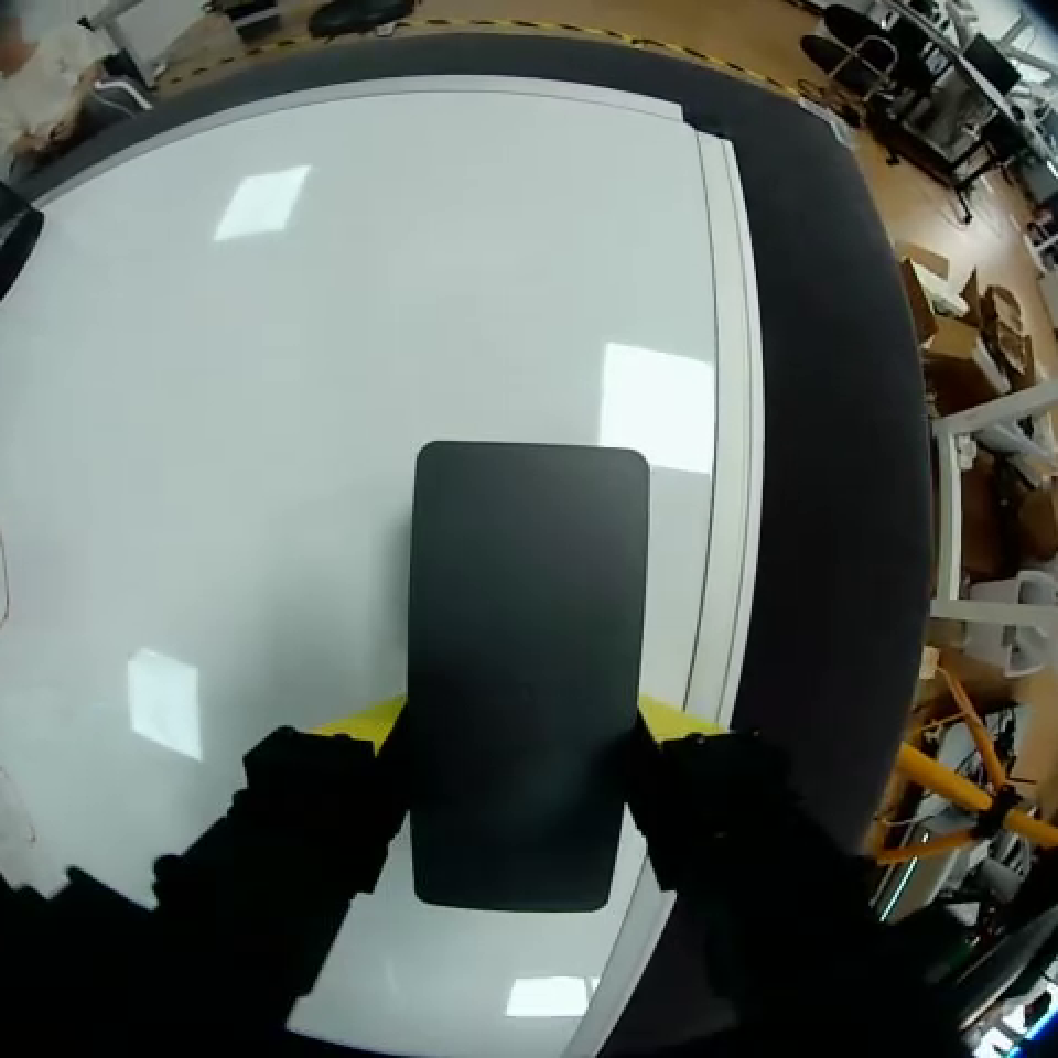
width of the eraser at pixel [525, 618] in scene = 5 centimeters
